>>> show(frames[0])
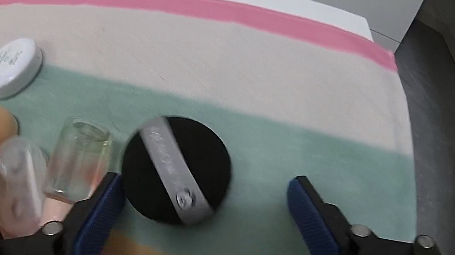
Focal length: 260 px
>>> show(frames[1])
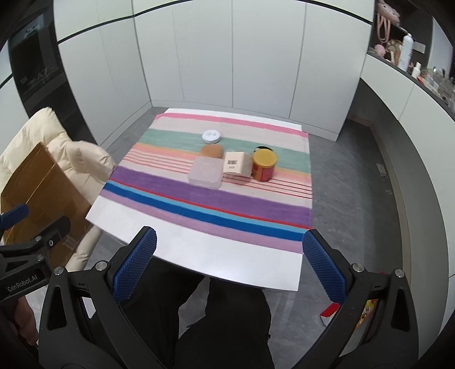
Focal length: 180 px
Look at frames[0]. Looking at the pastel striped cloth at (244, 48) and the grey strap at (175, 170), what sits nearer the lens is the grey strap.
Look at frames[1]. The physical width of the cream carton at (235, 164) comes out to 6.8 cm.
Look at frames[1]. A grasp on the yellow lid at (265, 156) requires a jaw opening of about 5.7 cm.
